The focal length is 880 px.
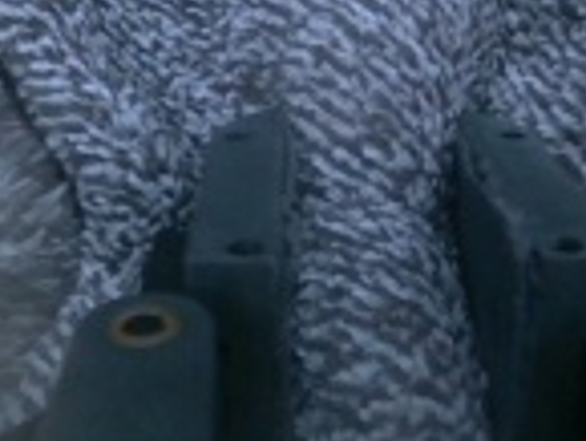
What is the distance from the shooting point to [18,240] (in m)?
0.09

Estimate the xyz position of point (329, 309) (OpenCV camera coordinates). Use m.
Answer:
(0.003, 0.008, 0.086)

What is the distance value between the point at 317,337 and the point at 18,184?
0.113 feet

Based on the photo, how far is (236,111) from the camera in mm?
93

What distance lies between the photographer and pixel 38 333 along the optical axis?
8.9cm

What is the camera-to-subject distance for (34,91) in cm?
9.0

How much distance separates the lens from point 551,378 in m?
0.07

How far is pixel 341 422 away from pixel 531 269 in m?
0.02

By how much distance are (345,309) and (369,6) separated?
0.03 metres

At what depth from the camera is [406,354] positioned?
8.3 centimetres

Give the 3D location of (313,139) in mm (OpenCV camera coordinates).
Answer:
(2, -9, 92)

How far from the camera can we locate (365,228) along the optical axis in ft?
0.29

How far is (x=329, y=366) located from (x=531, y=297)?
0.02 metres

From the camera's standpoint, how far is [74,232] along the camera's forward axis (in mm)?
90

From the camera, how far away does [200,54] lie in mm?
95

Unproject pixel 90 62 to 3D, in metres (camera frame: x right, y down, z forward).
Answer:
(-0.021, -0.017, 0.091)
